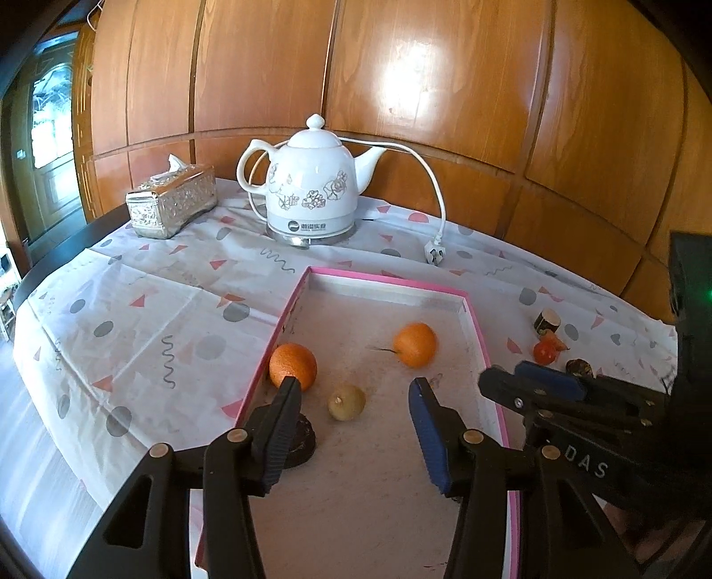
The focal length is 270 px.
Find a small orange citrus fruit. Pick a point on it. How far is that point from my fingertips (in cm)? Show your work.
Where the fingertips would meet: pixel (353, 381), depth: about 13.1 cm
Small orange citrus fruit: pixel (295, 360), depth: about 19.5 cm
Ahead = object depth - fingertip depth = 19.5 - 13.1 = 6.4 cm
Right of the fingertips: about -4.2 cm
Down from the fingertips: about 0.2 cm
Distance = sqrt(ahead^2 + right^2 + down^2) = sqrt(6.4^2 + (-4.2)^2 + 0.2^2) = 7.7 cm
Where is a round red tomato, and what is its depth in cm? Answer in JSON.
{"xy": [545, 352], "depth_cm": 26.4}
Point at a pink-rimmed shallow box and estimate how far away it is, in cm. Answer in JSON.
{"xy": [359, 511], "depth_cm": 14.5}
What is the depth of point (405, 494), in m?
0.16
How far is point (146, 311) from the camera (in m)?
0.26
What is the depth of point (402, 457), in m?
0.18
